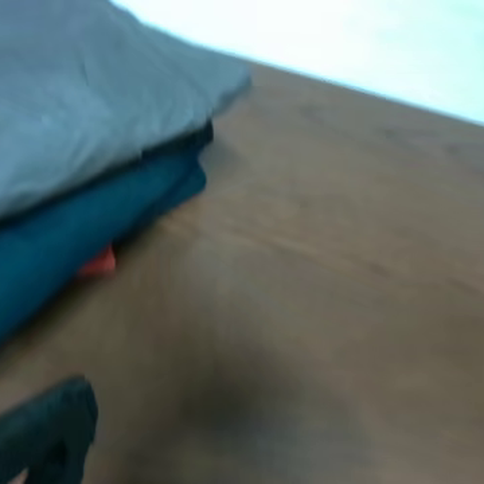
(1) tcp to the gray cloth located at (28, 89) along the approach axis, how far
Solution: 0.165 meters in the pointing direction.
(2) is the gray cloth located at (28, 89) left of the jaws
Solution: Yes
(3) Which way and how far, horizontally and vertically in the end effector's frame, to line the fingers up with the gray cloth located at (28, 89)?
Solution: The gripper should go 0.142 meters to the left and 0.045 meters up.
